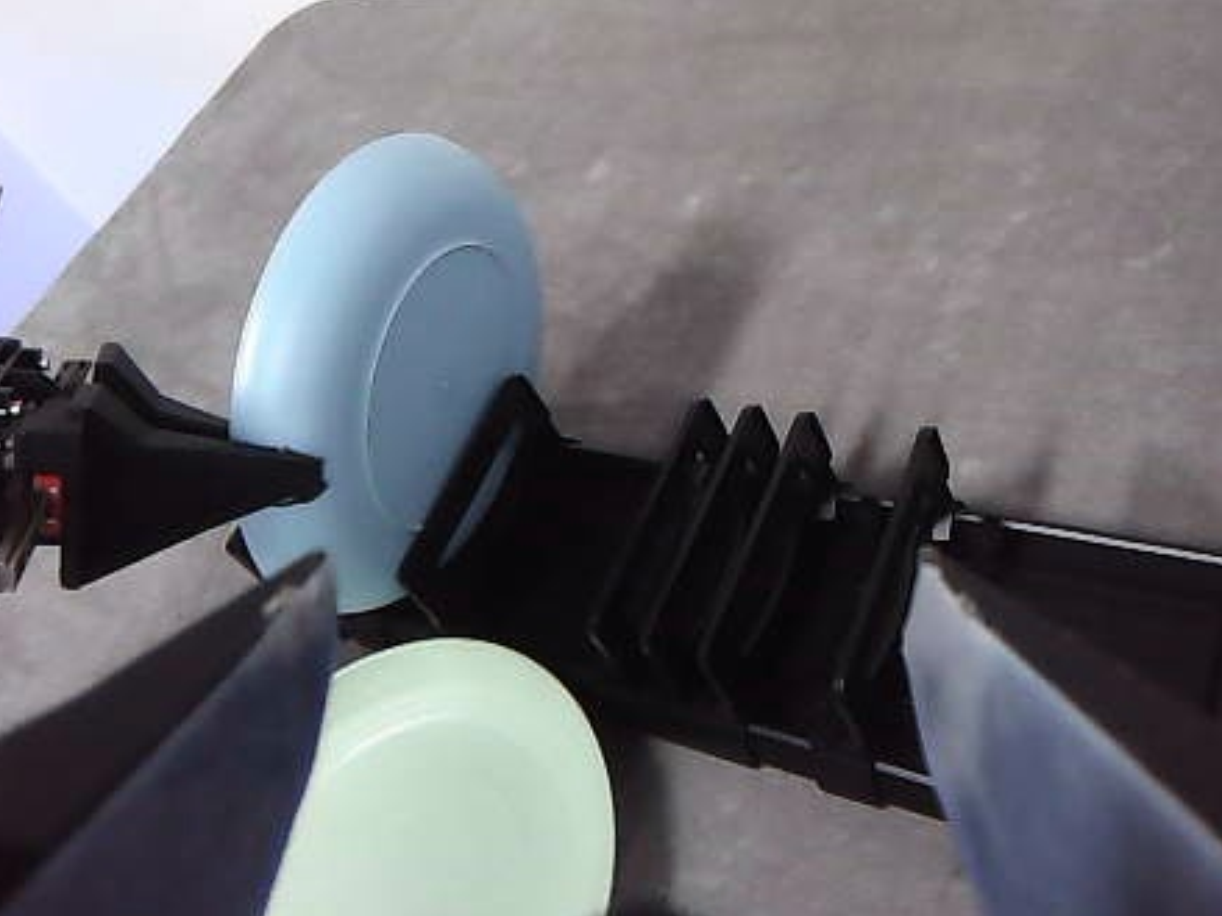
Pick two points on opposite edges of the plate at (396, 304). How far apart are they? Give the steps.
Real size ~ 18.1 cm
Edges: (254, 559), (488, 170)
Size in the image = sqrt((488 - 254)**2 + (559 - 170)**2) = 454 px
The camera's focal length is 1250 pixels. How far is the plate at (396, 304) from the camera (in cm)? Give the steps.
Distance = focal length * real size / size in the image = 1250 * 18.1 / 454 = 49.8 cm
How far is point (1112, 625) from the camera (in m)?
0.443
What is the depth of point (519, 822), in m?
0.490
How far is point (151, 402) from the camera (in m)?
0.454
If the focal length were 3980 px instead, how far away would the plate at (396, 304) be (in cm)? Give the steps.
Distance = focal length * real size / size in the image = 3980 * 18.1 / 454 = 158.7 cm
